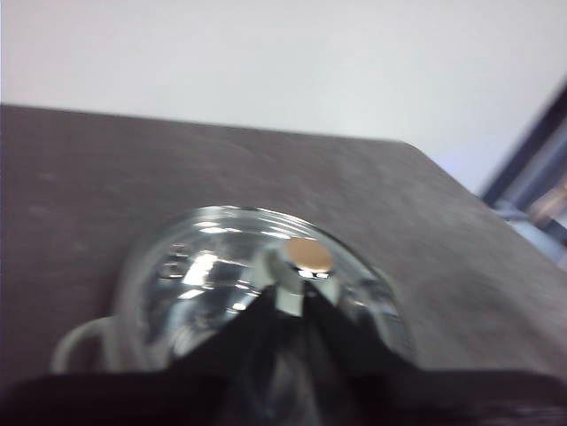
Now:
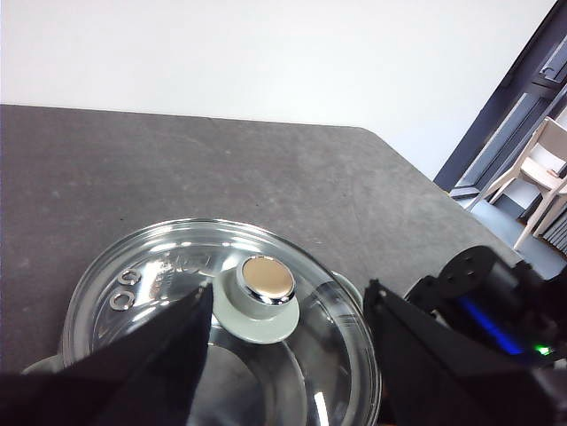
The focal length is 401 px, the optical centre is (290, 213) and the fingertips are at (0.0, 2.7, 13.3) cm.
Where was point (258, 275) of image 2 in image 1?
[301, 252]
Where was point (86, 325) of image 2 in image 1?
[138, 290]
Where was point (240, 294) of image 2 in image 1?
[283, 268]
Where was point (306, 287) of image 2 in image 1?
[341, 277]
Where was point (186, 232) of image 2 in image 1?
[230, 218]
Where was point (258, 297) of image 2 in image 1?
[299, 272]
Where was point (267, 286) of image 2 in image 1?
[308, 262]
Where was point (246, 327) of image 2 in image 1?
[286, 301]
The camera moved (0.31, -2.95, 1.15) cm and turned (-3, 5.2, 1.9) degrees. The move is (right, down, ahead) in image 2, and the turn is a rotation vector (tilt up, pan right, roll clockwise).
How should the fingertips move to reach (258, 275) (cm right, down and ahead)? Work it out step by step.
In image 1: (301, 252)
Lens distortion: small
Corrected for the turn = (301, 252) rotated by (3, -5.2, -1.9) degrees = (266, 231)
Parallax in y = 231 - 275 = -44 px
Pixels from centre = 231 - 213 = 18 px
Depth = (focal length · move down - pixels from centre · move ahead) / parallax = (401 · (-2.95) - 18 · 1.15) / (-44) = (-1182.95 - 20.7) / (-44) = -1203.65 / (-44) = 27.4 cm
Right of the camera = (x - centre x) · depth / focal length = (258 - 290) · 27.4 / 401 = -2.2 cm
Down from the camera = (y - centre y) · depth / focal length = (275 - 213) · 27.4 / 401 = 4.2 cm
From the fingertips = (right, down, depth) - fingertips = (-2.2, 4.2, 27.4) - (0.0, 2.7, 13.3) = (-2.2, 1.5, 14.1) cm
Between the fingers? no
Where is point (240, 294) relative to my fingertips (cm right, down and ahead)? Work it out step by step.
In image 1: (283, 268)
Lens distortion: small
Corrected for the turn = (283, 268) rotated by (3, -5.2, -1.9) degrees = (248, 248)
Parallax in y = 248 - 294 = -46 px
Pixels from centre = 248 - 213 = 35 px
Depth = (focal length · move down - pixels from centre · move ahead) / parallax = (401 · (-2.95) - 35 · 1.15) / (-46) = (-1182.95 - 40.25) / (-46) = -1223.2 / (-46) = 26.6 cm
Right of the camera = (x - centre x) · depth / focal length = (240 - 290) · 26.6 / 401 = -3.3 cm
Down from the camera = (y - centre y) · depth / focal length = (294 - 213) · 26.6 / 401 = 5.4 cm
From the fingertips = (right, down, depth) - fingertips = (-3.3, 5.4, 26.6) - (0.0, 2.7, 13.3) = (-3.3, 2.7, 13.3) cm
Between the fingers? no
